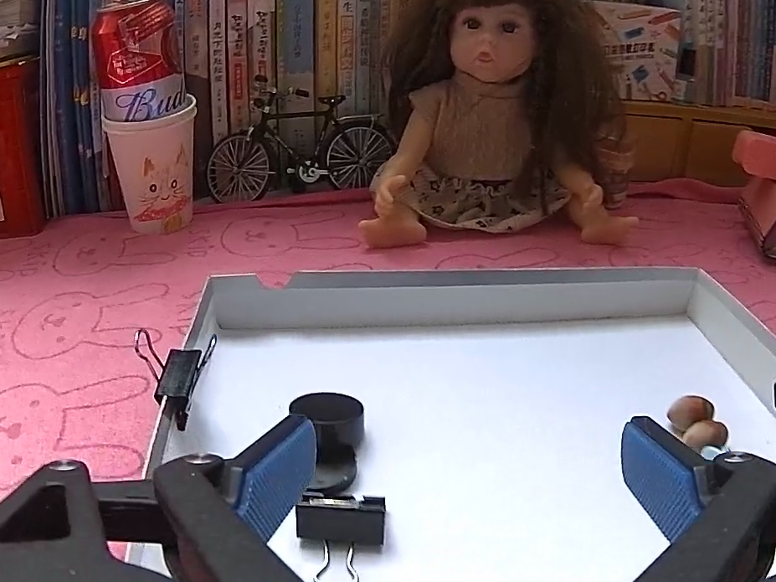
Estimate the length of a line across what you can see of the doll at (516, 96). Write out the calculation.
Real span ≈ 18.8 cm
Opposite edges: (386, 99), (617, 95)
Span in pixels = √((617 − 386)² + (99 − 95)²) = 231 px
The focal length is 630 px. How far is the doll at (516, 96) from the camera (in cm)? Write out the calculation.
Depth = focal length × real span ÷ span in pixels = 630 × 18.8 ÷ 231 = 51.3 cm
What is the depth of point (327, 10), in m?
0.513
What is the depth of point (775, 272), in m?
0.478
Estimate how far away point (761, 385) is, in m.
0.317
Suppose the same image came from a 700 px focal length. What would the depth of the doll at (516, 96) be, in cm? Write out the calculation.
Depth = focal length × real span ÷ span in pixels = 700 × 18.8 ÷ 231 = 57.0 cm
